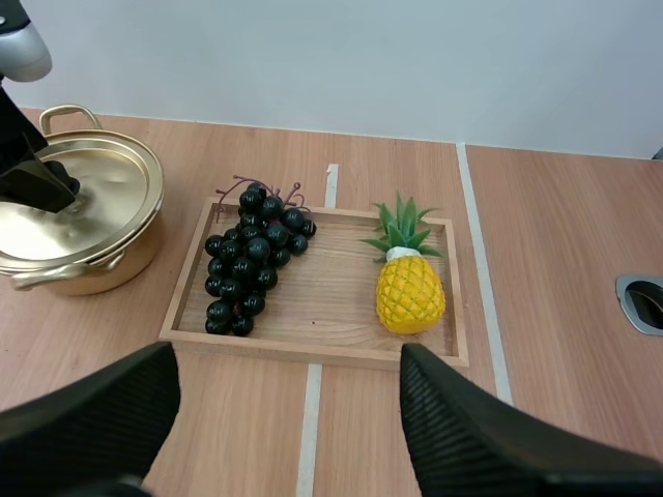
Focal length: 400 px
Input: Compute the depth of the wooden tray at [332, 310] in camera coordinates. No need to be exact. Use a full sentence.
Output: In camera coordinates, the wooden tray at [332, 310] has a depth of 38 centimeters.
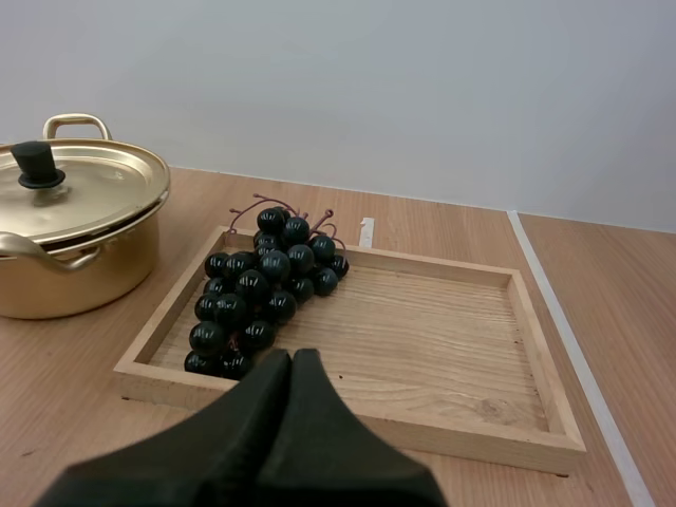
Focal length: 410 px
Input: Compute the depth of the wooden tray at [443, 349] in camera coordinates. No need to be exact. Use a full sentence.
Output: In camera coordinates, the wooden tray at [443, 349] has a depth of 29 centimeters.
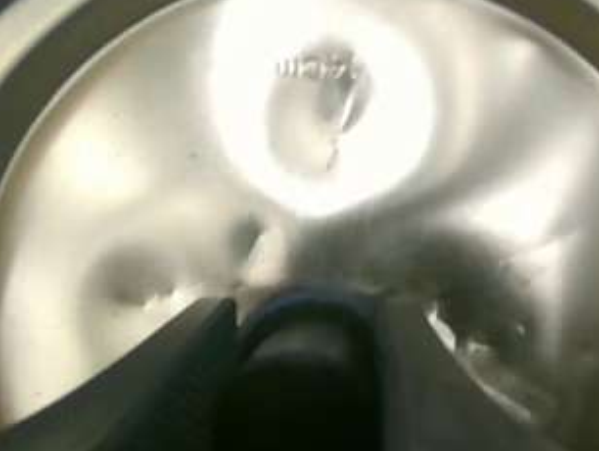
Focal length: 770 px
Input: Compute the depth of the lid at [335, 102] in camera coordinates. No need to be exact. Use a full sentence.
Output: In camera coordinates, the lid at [335, 102] has a depth of 15 centimeters.
